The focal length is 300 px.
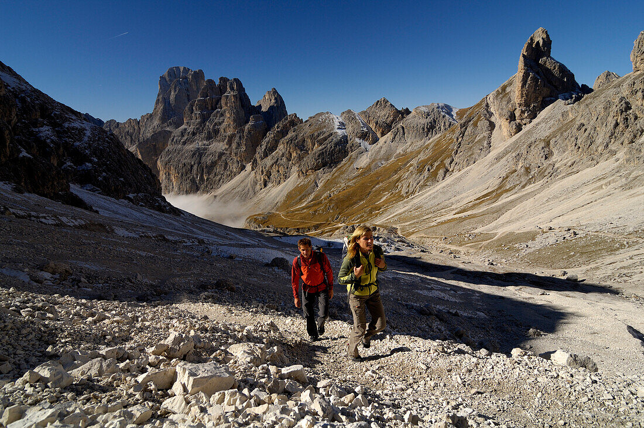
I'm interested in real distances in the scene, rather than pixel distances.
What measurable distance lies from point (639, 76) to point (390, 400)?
264 feet

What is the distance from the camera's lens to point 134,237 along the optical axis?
2409 centimetres

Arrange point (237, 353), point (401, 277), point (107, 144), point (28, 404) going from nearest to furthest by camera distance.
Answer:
1. point (28, 404)
2. point (237, 353)
3. point (401, 277)
4. point (107, 144)

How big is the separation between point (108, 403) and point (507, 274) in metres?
35.9

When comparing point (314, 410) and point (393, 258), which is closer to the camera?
point (314, 410)

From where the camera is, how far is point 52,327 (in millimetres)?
5344

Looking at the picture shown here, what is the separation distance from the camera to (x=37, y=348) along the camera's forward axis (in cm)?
456

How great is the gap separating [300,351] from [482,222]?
54.7 meters

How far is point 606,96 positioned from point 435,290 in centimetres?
6946

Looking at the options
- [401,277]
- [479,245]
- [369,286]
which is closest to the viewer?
[369,286]

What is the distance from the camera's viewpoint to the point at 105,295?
30.4 feet

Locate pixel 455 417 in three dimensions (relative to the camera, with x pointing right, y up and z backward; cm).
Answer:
(182, -278, -416)

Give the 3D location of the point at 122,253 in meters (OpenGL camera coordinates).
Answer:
(-10.76, -2.15, -16.42)

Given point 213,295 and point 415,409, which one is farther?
point 213,295

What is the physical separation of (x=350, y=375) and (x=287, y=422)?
9.79ft

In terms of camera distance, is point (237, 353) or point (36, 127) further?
point (36, 127)

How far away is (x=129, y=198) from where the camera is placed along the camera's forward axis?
5219 cm

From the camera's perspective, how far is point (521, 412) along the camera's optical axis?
15.5 ft

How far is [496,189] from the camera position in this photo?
66.2 m

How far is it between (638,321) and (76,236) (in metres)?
28.5

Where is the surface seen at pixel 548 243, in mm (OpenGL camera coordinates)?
(26337, -3475, -35406)

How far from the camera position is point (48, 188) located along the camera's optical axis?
34.9 metres

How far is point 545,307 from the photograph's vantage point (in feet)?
56.4
